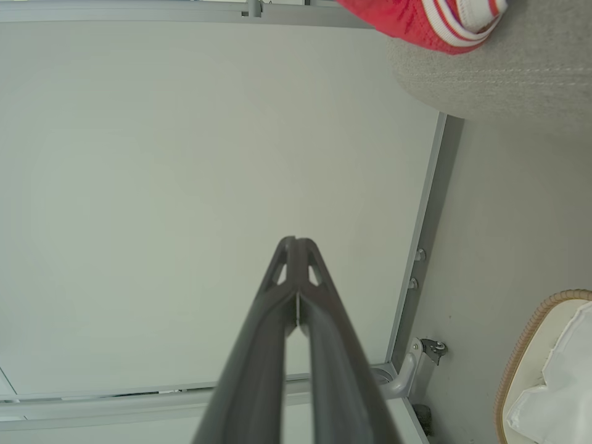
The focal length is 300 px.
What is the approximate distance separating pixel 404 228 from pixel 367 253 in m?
0.110

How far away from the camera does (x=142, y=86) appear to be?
0.594 metres

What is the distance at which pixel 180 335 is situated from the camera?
0.813m

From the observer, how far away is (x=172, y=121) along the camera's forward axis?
62.3cm

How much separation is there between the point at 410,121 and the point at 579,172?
0.313 m

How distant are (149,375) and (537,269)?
101.1 cm

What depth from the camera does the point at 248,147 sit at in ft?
2.166

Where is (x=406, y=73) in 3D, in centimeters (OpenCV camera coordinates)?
(12.1, -16.1, 33.9)

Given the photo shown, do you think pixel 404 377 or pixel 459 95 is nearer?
pixel 459 95

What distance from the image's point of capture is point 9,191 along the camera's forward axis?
61.2cm

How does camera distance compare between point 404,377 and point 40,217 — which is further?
point 404,377

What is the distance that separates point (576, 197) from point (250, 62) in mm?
615

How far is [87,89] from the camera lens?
22.85 inches

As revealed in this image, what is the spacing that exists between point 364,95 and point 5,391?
48.25 inches

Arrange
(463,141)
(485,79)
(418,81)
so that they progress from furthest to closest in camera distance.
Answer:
(463,141) → (418,81) → (485,79)

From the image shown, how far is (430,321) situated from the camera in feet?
2.838

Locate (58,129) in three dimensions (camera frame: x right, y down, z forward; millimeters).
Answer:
(-480, -188, 596)

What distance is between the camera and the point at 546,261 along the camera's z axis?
1.708 feet

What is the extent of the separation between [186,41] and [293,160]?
304mm

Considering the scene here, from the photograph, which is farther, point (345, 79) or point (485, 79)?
point (345, 79)

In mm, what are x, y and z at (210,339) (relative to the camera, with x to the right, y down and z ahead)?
(-246, 338, 832)

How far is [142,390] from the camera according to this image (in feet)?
2.875

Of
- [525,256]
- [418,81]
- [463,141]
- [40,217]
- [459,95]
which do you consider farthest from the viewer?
[463,141]
